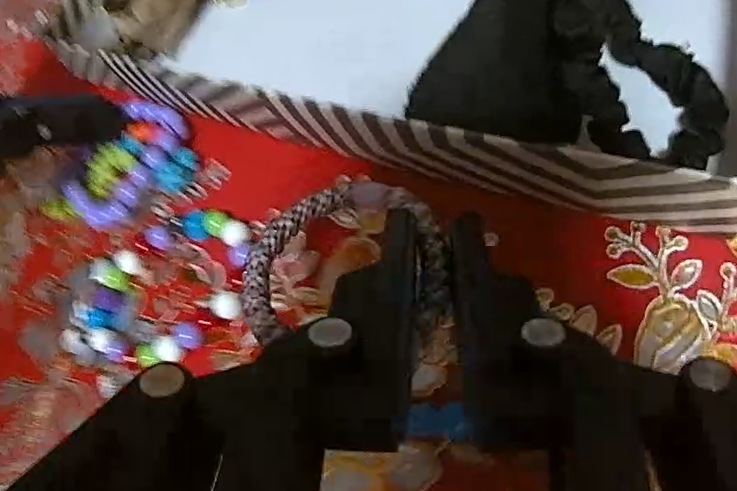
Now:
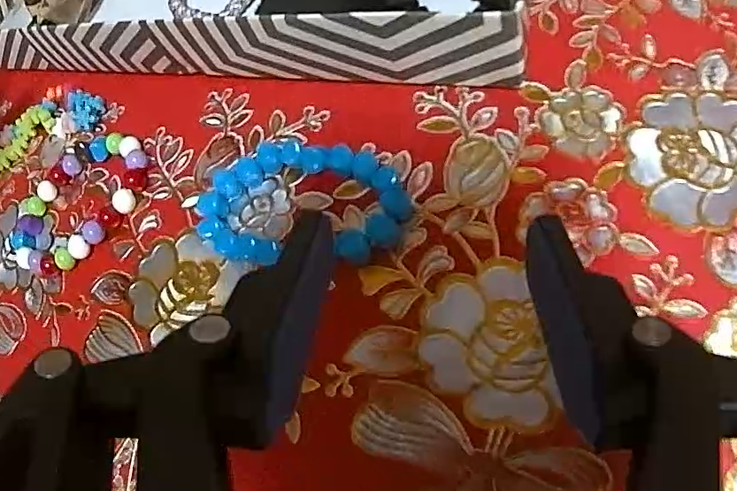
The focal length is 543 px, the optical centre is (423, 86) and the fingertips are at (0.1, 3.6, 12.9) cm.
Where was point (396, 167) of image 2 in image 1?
[578, 326]
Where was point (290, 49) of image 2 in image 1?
[460, 163]
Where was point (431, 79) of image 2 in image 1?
[631, 216]
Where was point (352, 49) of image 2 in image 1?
[544, 180]
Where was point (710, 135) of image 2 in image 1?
out of view
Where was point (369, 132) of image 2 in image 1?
[545, 271]
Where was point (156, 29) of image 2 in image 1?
[278, 104]
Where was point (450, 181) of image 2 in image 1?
[641, 354]
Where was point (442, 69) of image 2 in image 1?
[652, 213]
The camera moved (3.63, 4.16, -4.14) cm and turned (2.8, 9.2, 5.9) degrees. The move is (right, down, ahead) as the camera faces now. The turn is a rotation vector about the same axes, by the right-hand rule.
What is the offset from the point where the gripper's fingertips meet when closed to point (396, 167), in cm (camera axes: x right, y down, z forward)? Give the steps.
Same point in image 1: (578, 326)
Lens distortion: too large to triangulate
Estimated depth ≈ 17.5 cm
Right of the camera = (x - centre x) × depth / focal length = (396 - 423) × 17.5 / 543 = -0.9 cm
Down from the camera = (y - centre y) × depth / focal length = (167 - 86) × 17.5 / 543 = 2.6 cm
Offset = (right, down, depth) - fingertips = (-0.9, 2.6, 17.5) - (0.1, 3.6, 12.9) = (-1.0, -1.0, 4.6) cm
Between the fingers? no
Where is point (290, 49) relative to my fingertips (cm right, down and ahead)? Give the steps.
Same point in image 1: (460, 163)
Lens distortion: small
Corrected for the turn = (460, 163) rotated by (-2.8, -9.2, -5.9) degrees = (382, 191)
Shift in y = 191 - 49 = 142 px
Pixels from centre = 191 - 86 = 105 px
Depth = (focal length × move down - pixels from centre × move ahead) / shift = (543 × 4.16 - 105 × (-4.14)) / 142 = (2258.88 - (-434.7)) / 142 = 2693.58 / 142 = 19.0 cm
Right of the camera = (x - centre x) × depth / focal length = (290 - 423) × 19.0 / 543 = -4.7 cm
Down from the camera = (y - centre y) × depth / focal length = (49 - 86) × 19.0 / 543 = -1.3 cm
Offset = (right, down, depth) - fingertips = (-4.7, -1.3, 19.0) - (0.1, 3.6, 12.9) = (-4.8, -4.9, 6.1) cm
Between the fingers? no
